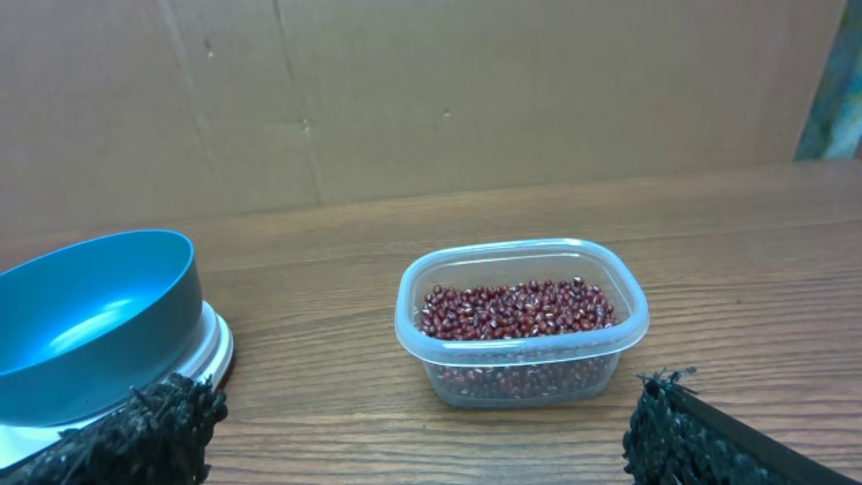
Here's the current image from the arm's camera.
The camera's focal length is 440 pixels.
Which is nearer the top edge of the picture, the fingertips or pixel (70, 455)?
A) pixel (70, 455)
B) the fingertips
B
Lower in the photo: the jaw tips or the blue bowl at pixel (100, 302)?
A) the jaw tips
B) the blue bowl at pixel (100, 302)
A
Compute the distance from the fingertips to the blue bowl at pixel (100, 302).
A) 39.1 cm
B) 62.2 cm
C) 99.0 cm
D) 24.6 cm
A
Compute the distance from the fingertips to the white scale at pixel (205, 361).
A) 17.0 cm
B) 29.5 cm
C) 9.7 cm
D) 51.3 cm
B
